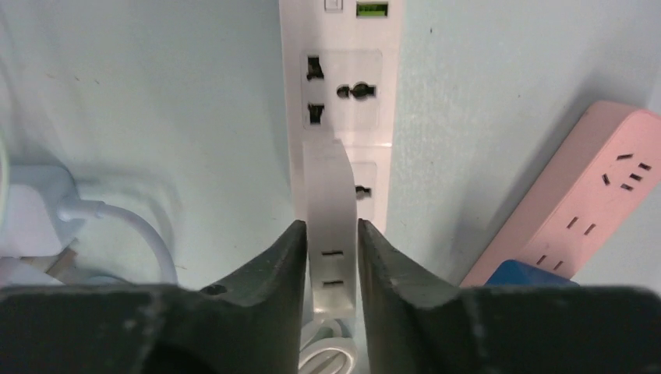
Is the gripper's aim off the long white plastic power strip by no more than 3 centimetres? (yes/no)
No

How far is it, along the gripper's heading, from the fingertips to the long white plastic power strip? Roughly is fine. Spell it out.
Six centimetres

